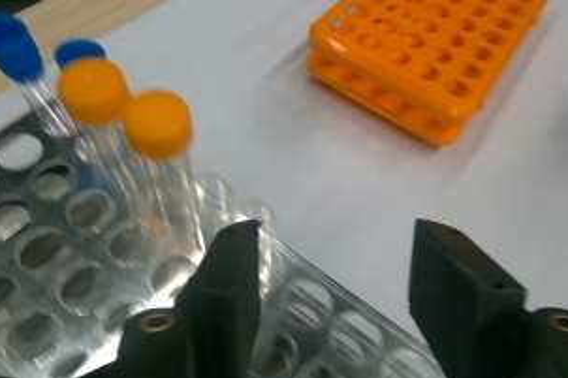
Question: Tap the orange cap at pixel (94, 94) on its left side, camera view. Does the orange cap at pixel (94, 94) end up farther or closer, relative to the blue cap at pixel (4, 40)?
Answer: farther

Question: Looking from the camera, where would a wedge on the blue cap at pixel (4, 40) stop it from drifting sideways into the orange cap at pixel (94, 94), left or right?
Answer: right

